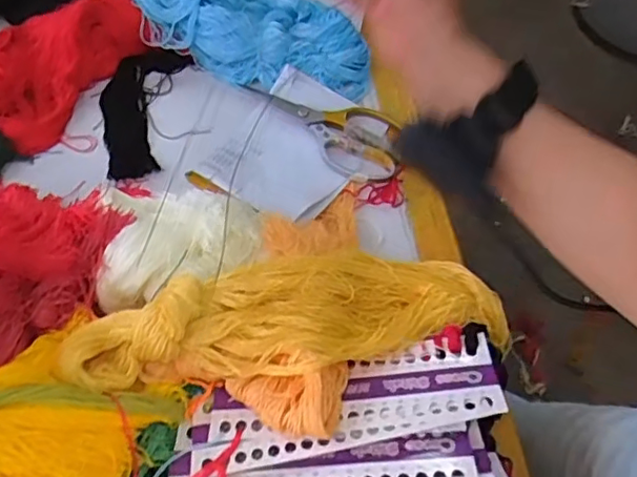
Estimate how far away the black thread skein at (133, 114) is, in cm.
71.8
